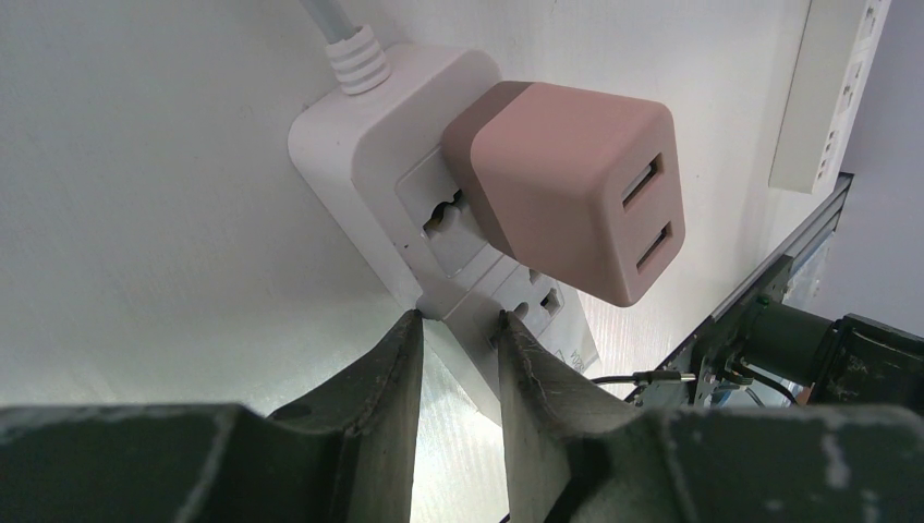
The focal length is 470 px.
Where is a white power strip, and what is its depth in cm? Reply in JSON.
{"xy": [364, 138], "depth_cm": 9.5}
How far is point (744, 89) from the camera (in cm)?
29.2
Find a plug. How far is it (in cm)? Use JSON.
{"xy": [559, 153], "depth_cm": 8.5}
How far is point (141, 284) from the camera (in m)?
0.105
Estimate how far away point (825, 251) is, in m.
0.616
